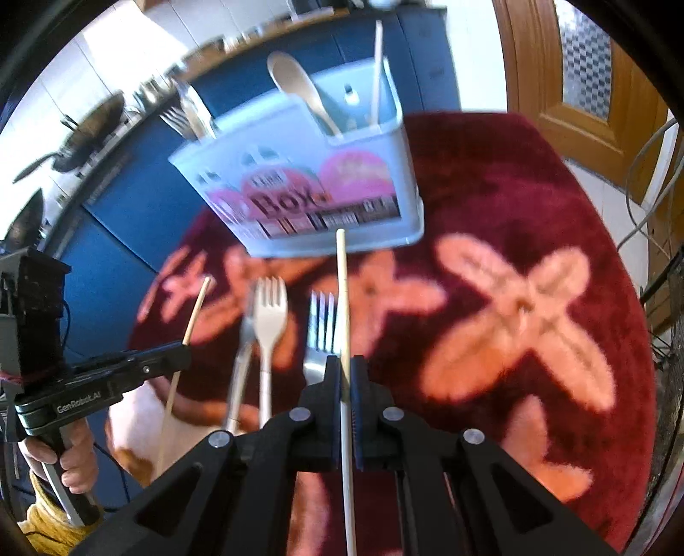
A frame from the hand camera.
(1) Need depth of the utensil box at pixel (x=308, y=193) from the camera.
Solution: The depth is 18.3 cm.
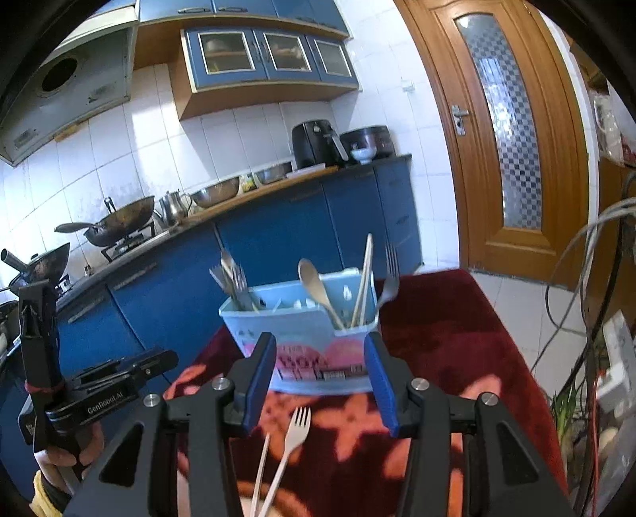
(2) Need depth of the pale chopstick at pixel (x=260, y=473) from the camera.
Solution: The depth is 20.0 cm.
